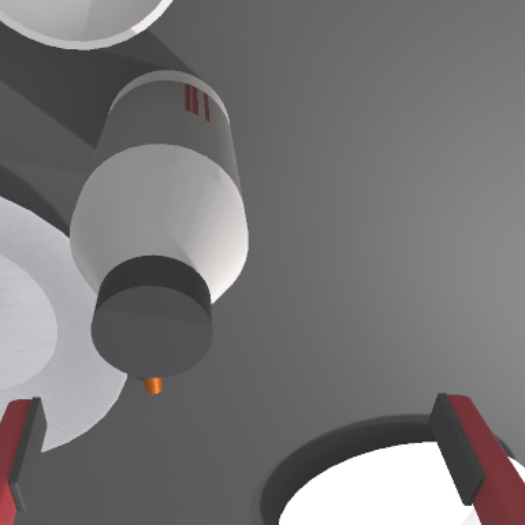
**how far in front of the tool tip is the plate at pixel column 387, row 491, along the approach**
14.5 cm

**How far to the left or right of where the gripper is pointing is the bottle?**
left: 1.8 cm

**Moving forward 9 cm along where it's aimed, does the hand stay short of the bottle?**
no

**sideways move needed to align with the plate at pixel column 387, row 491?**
right: 12.7 cm

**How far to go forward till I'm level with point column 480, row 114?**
15.7 cm

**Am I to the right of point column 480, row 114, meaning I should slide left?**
no

